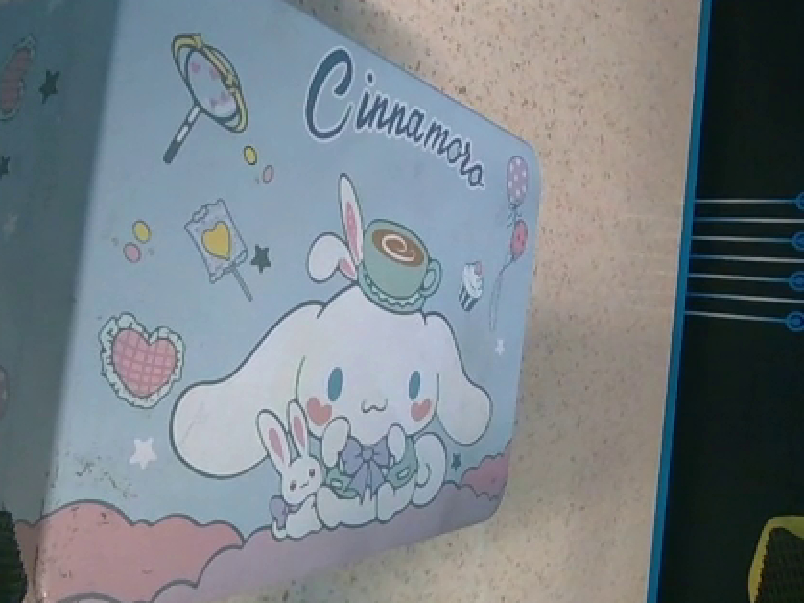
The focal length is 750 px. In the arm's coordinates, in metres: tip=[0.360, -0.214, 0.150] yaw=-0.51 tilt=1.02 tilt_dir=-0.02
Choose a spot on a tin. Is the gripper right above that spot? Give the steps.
Tin: pixel (217, 260)
Where the gripper would land: (88, 461)
Gap right in the image ~ 0.029 m
Gap up in the image ~ 0.034 m
Image right, in the arm's axes = (cos(yaw), sin(yaw)) = (cos(-0.51), sin(-0.51)) = (0.873, -0.488)
Image up, in the arm's axes = (-sin(yaw), cos(yaw)) = (0.488, 0.873)
Move = gap right * image right + gap up * image up = 0.029 * (0.873, -0.488) + 0.034 * (0.488, 0.873) = (0.042, 0.016) m
New position = tip + move = (0.360, -0.214) + (0.042, 0.016) = (0.402, -0.198) m
Distance to move = sqrt(0.042**2 + 0.016**2) = 0.045 m
Lined up (within 0.02 m)? 0.045 >= 0.02, so no
